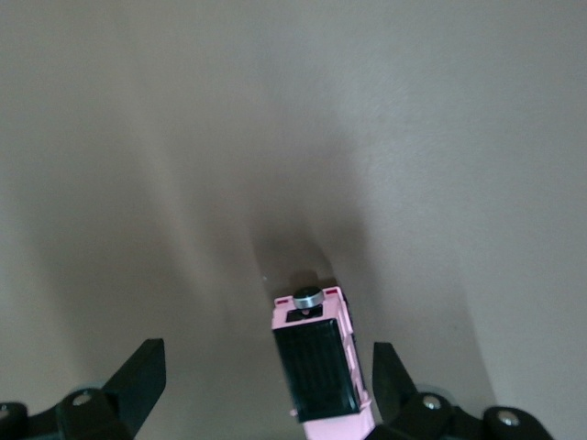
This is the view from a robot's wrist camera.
So how far away from us is the spot at [362, 151] in this picture? The spot at [362, 151] sits about 24.7 cm away.
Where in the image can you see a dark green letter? This image doesn't seem to have a dark green letter in it.
Give an estimate of the distance between the spot at [244, 35] and the spot at [382, 220]. It's about 16.1 cm.
If I'm looking through this camera, how far away is the pink jeep toy? 21.8 cm from the camera.
